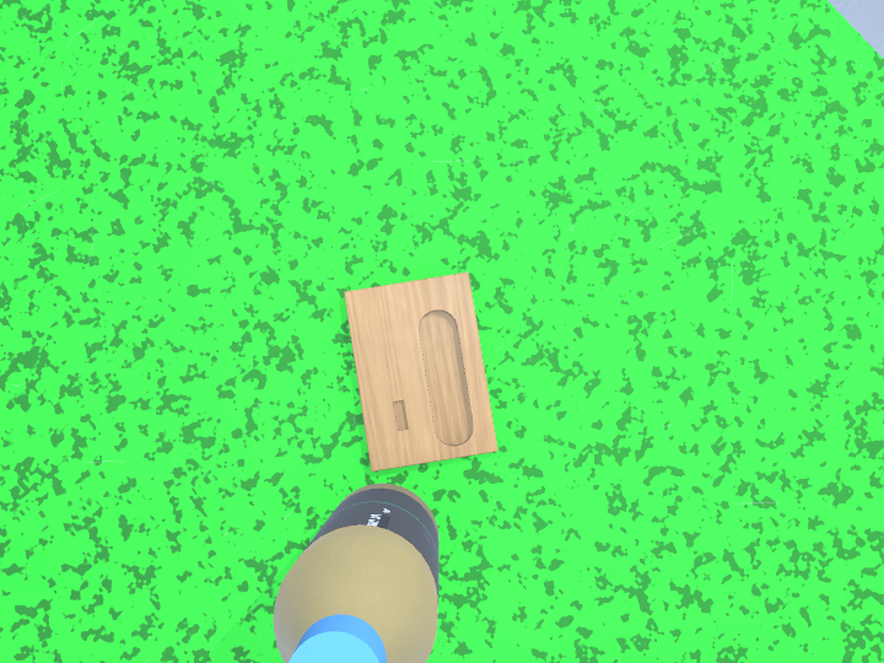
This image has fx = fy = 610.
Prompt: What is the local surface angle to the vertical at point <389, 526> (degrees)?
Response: 0°

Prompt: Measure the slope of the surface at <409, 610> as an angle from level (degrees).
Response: 59°

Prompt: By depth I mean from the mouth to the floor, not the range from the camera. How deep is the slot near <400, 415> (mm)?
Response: 3 mm

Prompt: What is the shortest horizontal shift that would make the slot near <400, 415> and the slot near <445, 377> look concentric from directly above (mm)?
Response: 32 mm

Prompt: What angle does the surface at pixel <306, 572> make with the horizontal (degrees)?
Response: 59°

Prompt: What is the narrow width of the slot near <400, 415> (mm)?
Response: 6 mm

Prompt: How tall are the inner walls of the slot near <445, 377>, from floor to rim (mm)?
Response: 6 mm

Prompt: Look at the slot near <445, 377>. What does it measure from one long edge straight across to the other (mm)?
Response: 22 mm

